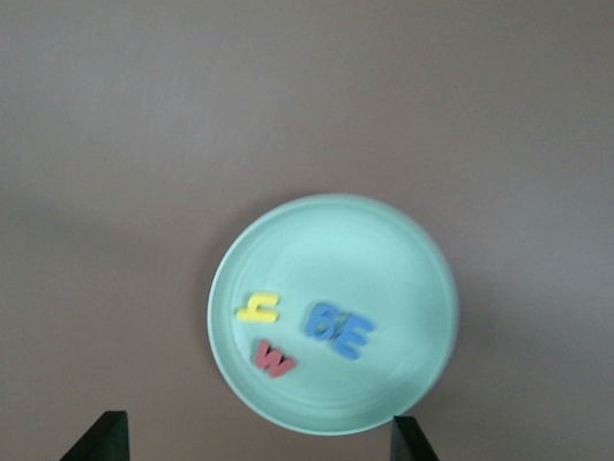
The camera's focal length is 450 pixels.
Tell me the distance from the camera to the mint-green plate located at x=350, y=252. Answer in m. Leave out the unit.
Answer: 0.374
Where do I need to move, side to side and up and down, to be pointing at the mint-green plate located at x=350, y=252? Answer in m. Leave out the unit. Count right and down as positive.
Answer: 0.061, -0.057
